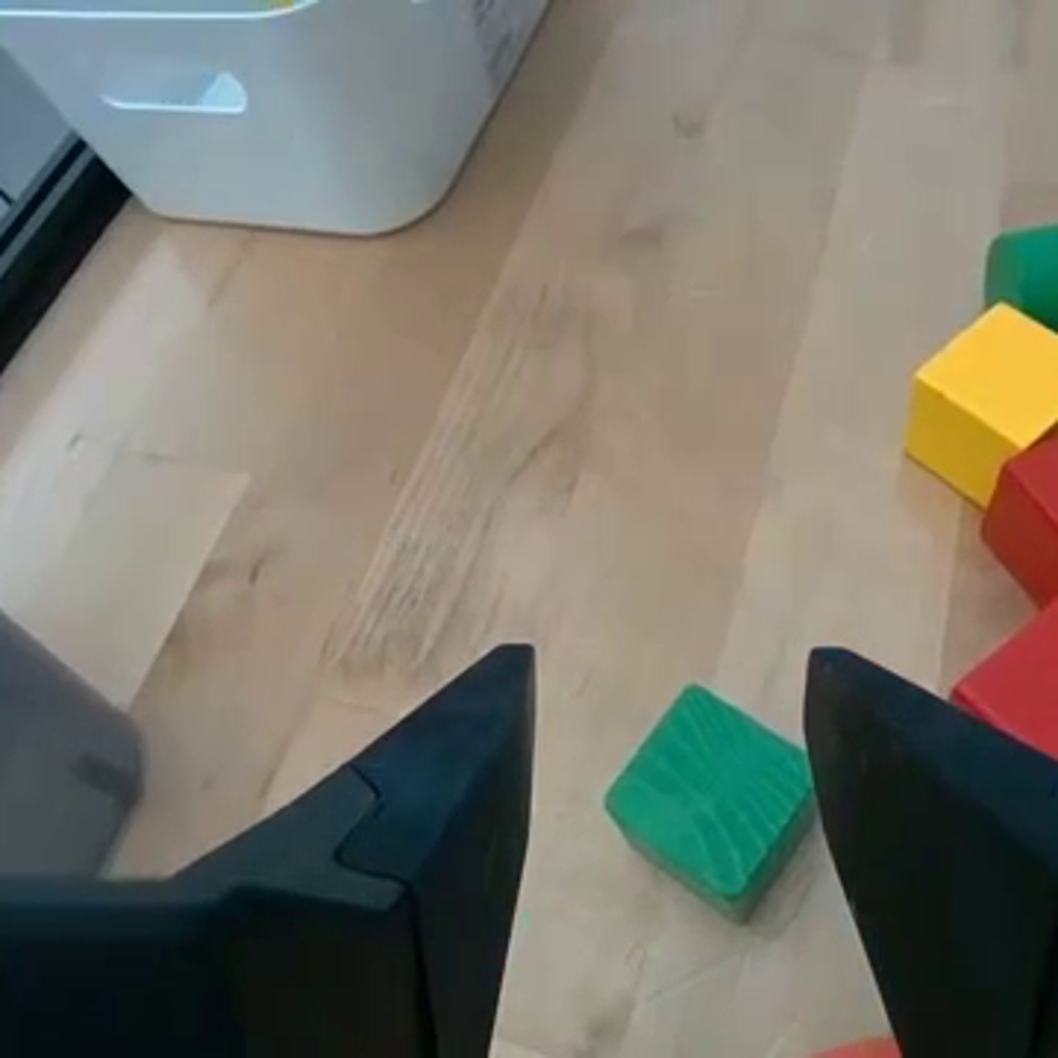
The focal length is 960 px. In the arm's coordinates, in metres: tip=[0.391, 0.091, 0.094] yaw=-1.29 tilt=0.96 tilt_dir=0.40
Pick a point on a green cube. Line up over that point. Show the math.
Green cube: at (709, 794)
Spot straight below the gripper: (710, 867)
Error right in the picture ≈ 0.001 m
Error up in the picture ≈ 0.013 m
Picture right, in the arm's axes = (cos(yaw), sin(yaw)) = (cos(-1.29), sin(-1.29)) = (0.277, -0.961)
Picture up, in the arm's axes = (-sin(yaw), cos(yaw)) = (0.961, 0.277)
Move = error right · picture right + error up · picture up = 0.001 · (0.277, -0.961) + 0.013 · (0.961, 0.277) = (0.013, 0.003) m
New position = tip + move = (0.391, 0.091) + (0.013, 0.003) = (0.404, 0.094) m
Length of the move = √(0.013² + 0.003²) = 0.013 m
Lined up before the move (within 0.02 m)? 0.013 < 0.02, so yes
